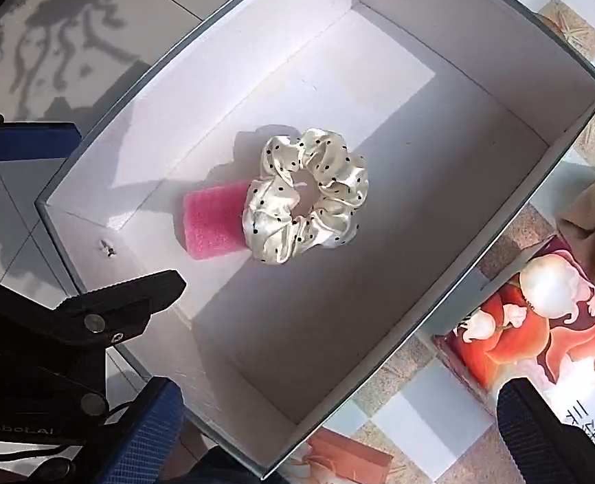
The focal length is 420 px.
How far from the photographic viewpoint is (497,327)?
20.2 cm

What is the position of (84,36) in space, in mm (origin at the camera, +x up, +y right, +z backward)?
(646, -681, -1105)

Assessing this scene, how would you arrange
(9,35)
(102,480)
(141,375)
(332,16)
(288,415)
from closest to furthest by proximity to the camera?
(102,480) → (141,375) → (288,415) → (332,16) → (9,35)

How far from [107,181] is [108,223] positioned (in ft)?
0.154

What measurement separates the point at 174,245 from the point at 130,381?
719mm

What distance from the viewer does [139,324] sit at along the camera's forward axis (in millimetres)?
137

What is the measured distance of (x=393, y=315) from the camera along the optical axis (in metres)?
0.271

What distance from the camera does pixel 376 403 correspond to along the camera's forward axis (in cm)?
26.5

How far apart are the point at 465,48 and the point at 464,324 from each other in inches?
7.80

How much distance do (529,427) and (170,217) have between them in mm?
278

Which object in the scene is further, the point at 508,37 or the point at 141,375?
the point at 508,37

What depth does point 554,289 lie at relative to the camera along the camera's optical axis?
0.200 meters

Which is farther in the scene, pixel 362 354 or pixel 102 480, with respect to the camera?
pixel 362 354

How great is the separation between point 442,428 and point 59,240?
0.883ft

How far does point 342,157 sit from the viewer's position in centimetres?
25.5

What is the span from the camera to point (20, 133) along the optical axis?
0.164 metres

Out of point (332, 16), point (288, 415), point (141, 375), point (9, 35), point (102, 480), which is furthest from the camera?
point (9, 35)

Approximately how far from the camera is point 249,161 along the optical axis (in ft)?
1.006

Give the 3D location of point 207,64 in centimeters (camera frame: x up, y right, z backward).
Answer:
(11.5, -6.0, -25.4)

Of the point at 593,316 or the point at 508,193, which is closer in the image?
the point at 593,316

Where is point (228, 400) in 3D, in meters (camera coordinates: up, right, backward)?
(-0.091, -0.041, -0.231)

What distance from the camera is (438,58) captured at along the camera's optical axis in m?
0.298

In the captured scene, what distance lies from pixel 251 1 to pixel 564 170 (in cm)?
25.1
